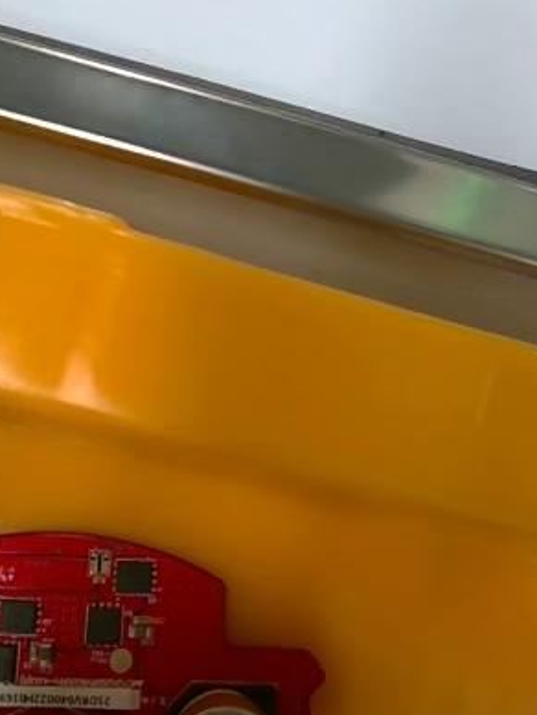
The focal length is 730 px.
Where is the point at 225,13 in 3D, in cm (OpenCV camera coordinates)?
(-0.8, -5.9, 12.8)

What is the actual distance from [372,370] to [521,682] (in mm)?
58

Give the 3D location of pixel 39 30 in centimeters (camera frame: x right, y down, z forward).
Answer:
(-3.9, -5.5, 12.4)

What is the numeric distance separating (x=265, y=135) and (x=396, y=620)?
3.21 inches

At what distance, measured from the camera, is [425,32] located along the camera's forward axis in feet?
0.432

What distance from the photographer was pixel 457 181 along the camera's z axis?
0.390 feet

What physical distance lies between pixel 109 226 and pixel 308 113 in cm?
3.9

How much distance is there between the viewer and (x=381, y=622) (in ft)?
0.388

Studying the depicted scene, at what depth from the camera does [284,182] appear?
0.378ft

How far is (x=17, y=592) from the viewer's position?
11.1cm

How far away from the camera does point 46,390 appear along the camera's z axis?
0.116 m

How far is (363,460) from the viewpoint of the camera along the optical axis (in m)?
0.120

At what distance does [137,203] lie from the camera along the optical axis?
0.405 ft
